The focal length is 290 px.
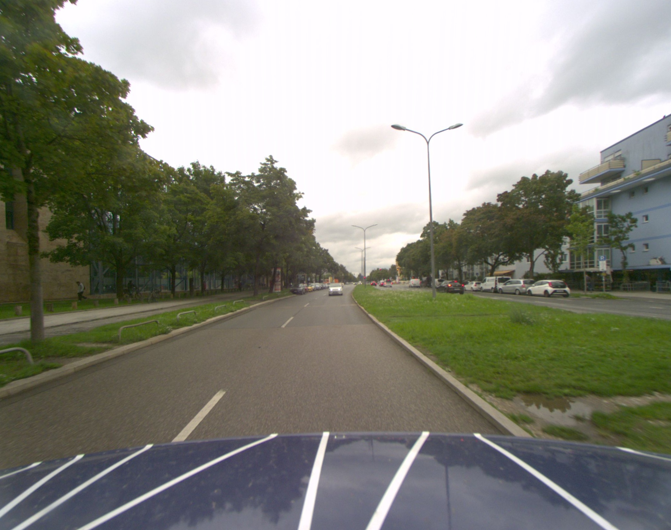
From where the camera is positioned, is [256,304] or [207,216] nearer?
[256,304]

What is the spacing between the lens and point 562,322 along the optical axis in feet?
29.4

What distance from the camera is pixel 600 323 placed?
8167 mm

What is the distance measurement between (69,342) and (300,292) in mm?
33330

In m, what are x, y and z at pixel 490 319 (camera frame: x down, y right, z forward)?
(1.98, 5.50, 10.57)

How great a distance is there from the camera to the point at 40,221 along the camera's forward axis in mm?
25687

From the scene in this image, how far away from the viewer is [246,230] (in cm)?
2580

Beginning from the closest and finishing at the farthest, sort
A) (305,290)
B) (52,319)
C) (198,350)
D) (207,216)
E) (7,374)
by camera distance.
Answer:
(7,374)
(198,350)
(52,319)
(207,216)
(305,290)

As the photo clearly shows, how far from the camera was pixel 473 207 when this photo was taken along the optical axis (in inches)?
1657

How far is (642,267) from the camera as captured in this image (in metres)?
28.2

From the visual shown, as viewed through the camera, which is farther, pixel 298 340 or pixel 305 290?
pixel 305 290

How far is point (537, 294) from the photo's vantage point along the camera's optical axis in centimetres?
2626

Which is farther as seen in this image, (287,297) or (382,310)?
(287,297)

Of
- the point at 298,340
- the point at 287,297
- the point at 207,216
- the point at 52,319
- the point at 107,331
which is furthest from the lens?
the point at 287,297

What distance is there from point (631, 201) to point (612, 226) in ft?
17.0

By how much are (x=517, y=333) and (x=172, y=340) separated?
31.1 feet

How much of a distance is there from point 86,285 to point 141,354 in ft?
100

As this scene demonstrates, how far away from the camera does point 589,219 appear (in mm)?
30764

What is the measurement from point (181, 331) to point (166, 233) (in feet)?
43.1

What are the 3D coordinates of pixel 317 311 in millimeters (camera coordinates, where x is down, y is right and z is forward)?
(2616, -1033, 16142)

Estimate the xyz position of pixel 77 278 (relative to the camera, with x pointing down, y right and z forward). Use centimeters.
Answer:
(137, -2578, 2850)

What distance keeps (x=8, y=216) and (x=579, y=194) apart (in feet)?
180

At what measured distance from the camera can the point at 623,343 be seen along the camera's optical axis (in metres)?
6.41
